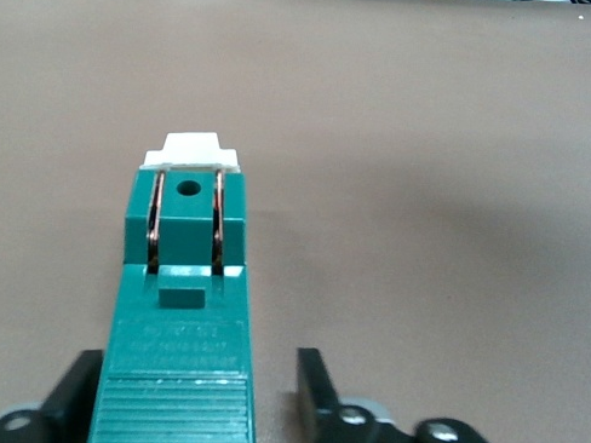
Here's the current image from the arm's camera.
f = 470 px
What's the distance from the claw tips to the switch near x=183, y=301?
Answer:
Approx. 3.4 cm.
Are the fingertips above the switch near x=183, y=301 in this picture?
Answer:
No.
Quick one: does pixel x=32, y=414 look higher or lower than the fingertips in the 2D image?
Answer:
Lower.
